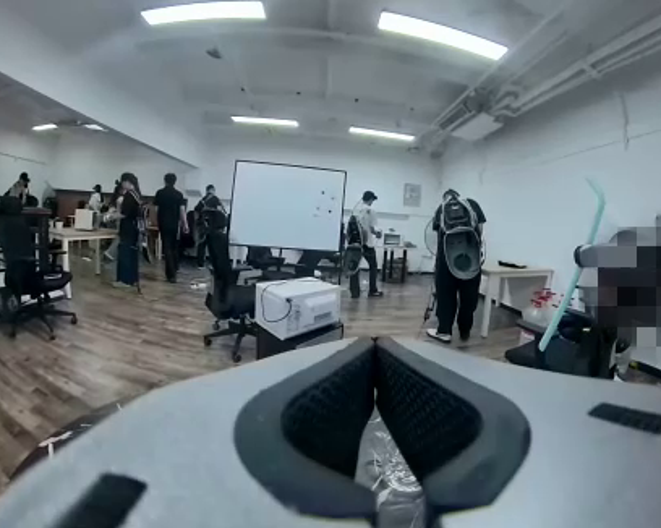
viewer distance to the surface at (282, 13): 6.6 feet
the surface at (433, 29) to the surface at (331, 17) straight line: 4.8 feet
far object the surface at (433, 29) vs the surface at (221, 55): The surface at (221, 55)
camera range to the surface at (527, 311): 6.6 feet
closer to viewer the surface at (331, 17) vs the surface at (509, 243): The surface at (331, 17)
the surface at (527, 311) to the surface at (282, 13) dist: 14.4 feet
